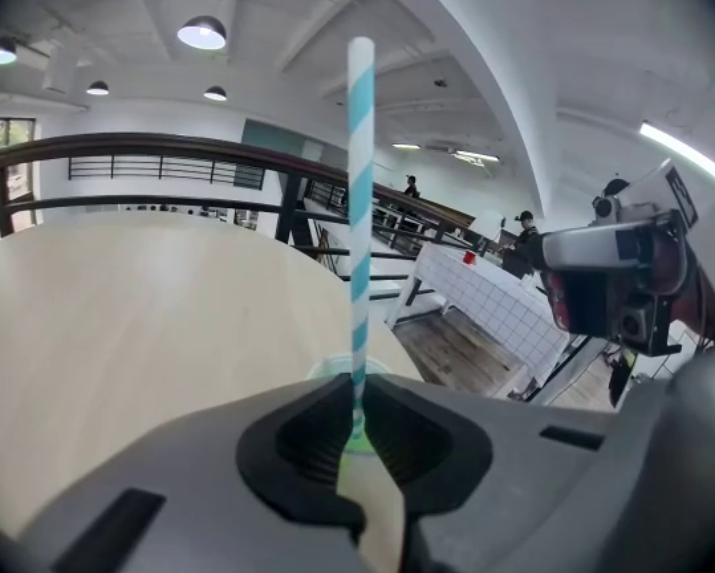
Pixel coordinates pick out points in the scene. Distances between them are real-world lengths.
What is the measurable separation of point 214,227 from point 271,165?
1.292 ft

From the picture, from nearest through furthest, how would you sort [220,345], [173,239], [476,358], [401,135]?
[220,345] < [173,239] < [476,358] < [401,135]

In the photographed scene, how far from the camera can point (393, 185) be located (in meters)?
6.91

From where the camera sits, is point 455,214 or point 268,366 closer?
point 268,366

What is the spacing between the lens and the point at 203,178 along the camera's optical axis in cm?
445.9

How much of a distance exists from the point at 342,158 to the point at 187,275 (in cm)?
736.3

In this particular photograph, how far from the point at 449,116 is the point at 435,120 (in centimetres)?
56.3

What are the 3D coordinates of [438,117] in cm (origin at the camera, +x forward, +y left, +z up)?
(404.3, -212.5, 442.6)

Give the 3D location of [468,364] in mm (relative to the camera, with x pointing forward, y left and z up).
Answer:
(1628, -1012, -716)

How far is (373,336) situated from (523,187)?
22.894 ft

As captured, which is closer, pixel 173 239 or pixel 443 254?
pixel 173 239

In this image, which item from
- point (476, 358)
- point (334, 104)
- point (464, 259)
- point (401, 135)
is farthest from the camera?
point (401, 135)

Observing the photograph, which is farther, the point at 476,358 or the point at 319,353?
the point at 476,358

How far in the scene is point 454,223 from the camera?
155.7 cm

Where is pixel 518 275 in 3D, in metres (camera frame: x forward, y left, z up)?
(2.305, -2.198, 0.139)

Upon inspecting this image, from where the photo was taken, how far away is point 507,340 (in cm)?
90.3

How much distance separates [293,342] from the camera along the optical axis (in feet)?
0.82

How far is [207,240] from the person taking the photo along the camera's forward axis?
39.9 centimetres

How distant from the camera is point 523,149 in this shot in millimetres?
1703

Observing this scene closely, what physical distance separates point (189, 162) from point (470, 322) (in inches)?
297.32

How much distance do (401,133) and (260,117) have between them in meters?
4.73

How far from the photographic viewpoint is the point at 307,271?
1.391 ft

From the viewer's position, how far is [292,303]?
0.32 m
